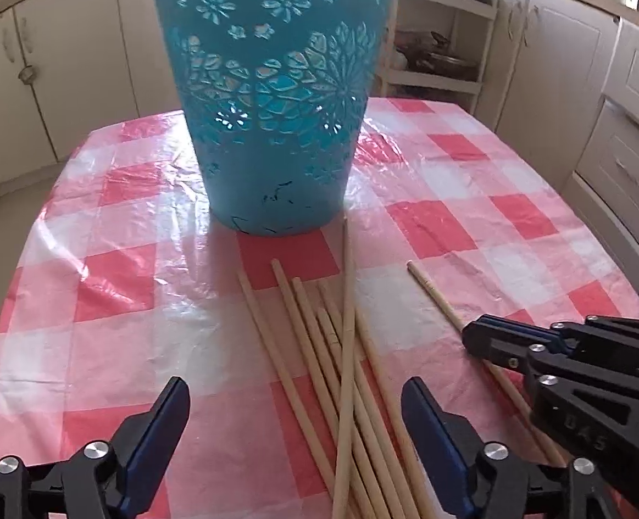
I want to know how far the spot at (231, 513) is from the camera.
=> Roughly 10.6 cm from the viewpoint.
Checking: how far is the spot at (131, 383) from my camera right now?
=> Roughly 14.1 cm from the viewpoint.
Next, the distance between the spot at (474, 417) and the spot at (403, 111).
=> Roughly 36.7 cm in a straight line.
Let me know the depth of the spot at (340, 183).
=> About 21.8 cm from the camera.
